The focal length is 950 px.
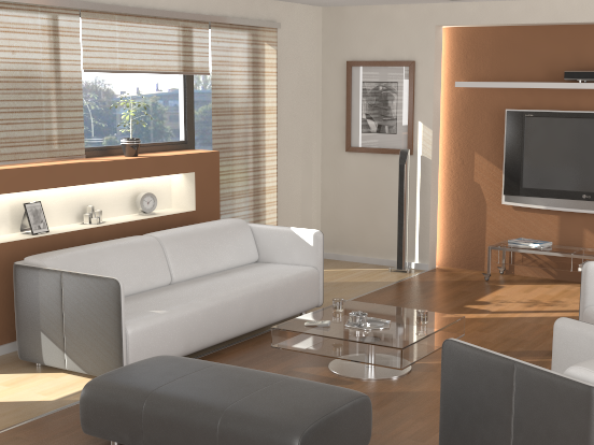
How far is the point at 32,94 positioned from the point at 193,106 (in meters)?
1.97

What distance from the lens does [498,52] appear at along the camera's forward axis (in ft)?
28.9

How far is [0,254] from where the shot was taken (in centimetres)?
628

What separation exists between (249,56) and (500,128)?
7.95 ft

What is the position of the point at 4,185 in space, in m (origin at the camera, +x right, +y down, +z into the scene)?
(-1.87, -0.24, 6.27)

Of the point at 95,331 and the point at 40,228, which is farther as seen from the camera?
the point at 40,228

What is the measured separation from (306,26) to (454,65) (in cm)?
148

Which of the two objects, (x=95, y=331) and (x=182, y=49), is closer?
(x=95, y=331)

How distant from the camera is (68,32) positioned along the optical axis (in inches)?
265

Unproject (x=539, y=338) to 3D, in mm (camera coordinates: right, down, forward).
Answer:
(1729, 823, 6688)

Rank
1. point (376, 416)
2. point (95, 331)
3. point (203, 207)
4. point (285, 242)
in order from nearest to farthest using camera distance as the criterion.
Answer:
point (376, 416), point (95, 331), point (285, 242), point (203, 207)

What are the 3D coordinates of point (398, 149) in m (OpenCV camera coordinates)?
(0.98, -0.70, 9.17)

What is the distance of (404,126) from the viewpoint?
30.0 ft

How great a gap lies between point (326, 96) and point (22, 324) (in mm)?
4524

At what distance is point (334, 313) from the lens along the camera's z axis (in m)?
6.18

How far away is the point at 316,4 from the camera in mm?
9235

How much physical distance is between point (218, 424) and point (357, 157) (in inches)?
218

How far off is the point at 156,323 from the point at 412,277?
3589mm

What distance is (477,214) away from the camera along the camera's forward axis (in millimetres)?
9102

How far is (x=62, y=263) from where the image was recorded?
5.99m

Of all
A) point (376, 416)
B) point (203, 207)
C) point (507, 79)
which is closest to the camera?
point (376, 416)

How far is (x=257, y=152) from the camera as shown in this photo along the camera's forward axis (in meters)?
8.73
